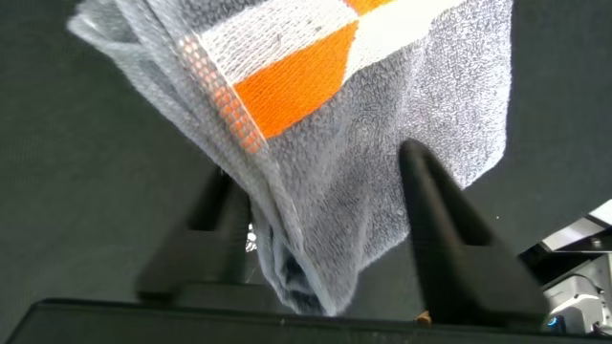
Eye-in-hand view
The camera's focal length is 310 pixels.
Q: How far does the point at column 560, row 223 lie from the point of view of this shot in centimeters?
A: 35.8cm
Q: How far does the point at column 93, row 298 lie from the point of view of this shot in centimeters?
A: 22.3cm
Q: How far does the point at column 589, row 18 lie from the point of view of this shot in centimeters?
A: 24.5cm
Q: How far does the point at column 541, row 171 lie from the point of view of this shot in centimeters?
A: 30.9cm
Q: How far does the point at column 97, row 92 lie from the point of view of this shot in centimeters?
A: 17.3cm
